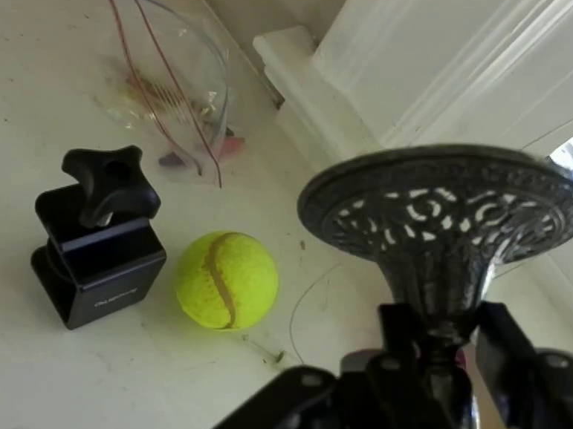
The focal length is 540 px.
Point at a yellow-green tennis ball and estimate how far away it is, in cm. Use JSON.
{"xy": [226, 280], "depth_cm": 32.3}
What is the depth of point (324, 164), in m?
0.45
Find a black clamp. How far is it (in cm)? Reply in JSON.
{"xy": [99, 239], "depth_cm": 27.8}
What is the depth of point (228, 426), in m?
0.10
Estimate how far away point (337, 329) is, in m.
0.41
